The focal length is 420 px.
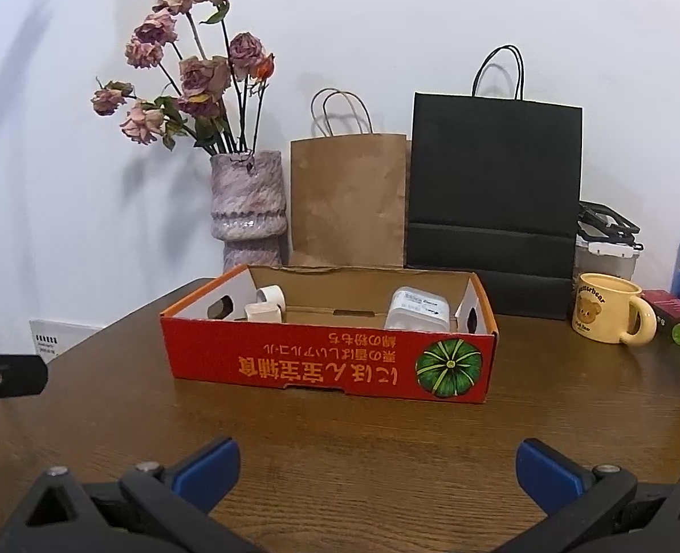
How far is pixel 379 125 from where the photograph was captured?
2.328ft

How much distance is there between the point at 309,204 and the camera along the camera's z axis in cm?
72.2

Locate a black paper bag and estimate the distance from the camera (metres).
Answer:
(492, 202), 0.582 metres

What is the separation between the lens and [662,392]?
35.8 cm

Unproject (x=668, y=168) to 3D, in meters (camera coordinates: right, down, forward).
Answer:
(0.571, -0.222, 0.571)

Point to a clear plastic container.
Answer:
[417, 307]

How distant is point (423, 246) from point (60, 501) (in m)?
0.595

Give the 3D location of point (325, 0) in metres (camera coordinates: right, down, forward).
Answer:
(-0.040, -0.519, 0.672)

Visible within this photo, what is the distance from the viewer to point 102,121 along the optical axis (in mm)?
866

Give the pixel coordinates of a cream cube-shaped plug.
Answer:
(261, 311)

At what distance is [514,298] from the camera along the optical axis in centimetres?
59.7

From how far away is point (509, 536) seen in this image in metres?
0.209

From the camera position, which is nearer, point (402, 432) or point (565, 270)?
point (402, 432)

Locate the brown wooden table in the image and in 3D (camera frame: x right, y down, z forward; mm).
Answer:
(378, 431), at (31, 126, 331)

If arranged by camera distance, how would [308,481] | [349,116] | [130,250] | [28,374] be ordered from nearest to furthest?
1. [28,374]
2. [308,481]
3. [349,116]
4. [130,250]

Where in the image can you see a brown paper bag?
[346,202]

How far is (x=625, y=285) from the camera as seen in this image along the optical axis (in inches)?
20.72

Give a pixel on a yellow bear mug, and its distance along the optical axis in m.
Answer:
(607, 316), 0.484 m

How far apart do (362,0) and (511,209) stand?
1.526 feet

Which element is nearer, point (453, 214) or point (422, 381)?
point (422, 381)

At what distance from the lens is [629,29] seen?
52.8 cm

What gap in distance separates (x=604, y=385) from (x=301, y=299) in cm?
42.1

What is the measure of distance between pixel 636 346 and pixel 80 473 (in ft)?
2.163
